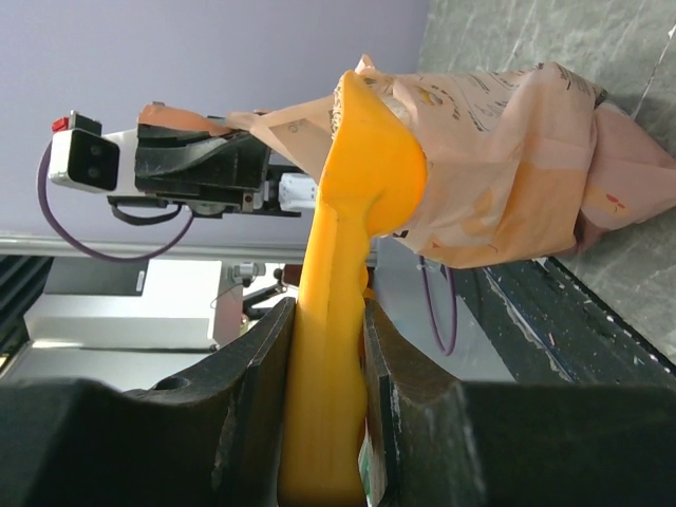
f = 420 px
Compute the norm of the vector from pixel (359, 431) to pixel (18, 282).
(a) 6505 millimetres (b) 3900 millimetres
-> b
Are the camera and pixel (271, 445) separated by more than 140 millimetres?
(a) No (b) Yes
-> a
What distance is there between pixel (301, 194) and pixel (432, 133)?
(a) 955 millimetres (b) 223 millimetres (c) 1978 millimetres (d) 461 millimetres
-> d
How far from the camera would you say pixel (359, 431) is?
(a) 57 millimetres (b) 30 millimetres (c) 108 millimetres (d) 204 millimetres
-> c
